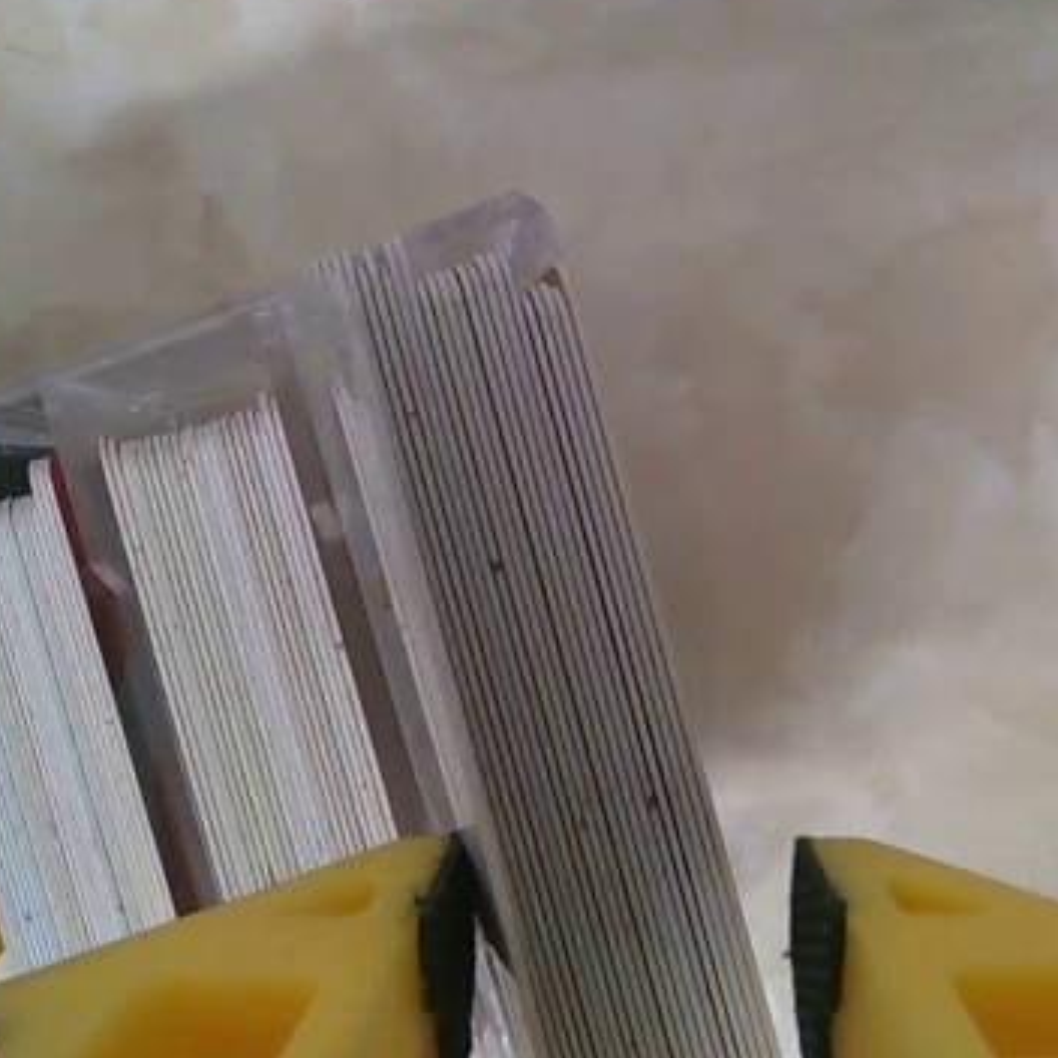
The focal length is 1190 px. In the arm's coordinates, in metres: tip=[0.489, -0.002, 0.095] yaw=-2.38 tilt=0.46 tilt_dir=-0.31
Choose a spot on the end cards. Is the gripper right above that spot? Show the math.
End cards: at (539, 617)
Going straight down, the gripper lands at: (655, 866)
Offset right in the picture ~ -0.010 m
Offset up in the picture ~ 0.022 m
Picture right, in the arm's axes = (cos(yaw), sin(yaw)) = (cos(-2.38), sin(-2.38)) = (-0.724, -0.690)
Picture up, in the arm's axes = (-sin(yaw), cos(yaw)) = (0.690, -0.724)
Move = offset right * picture right + offset up * picture up = -0.010 * (-0.724, -0.690) + 0.022 * (0.690, -0.724) = (0.022, -0.009) m
Goal = tip + move = (0.489, -0.002) + (0.022, -0.009) = (0.511, -0.011) m
Distance to move = sqrt(0.022**2 + (-0.009)**2) = 0.024 m
Lined up (within 0.02 m)? 0.024 >= 0.02, so no
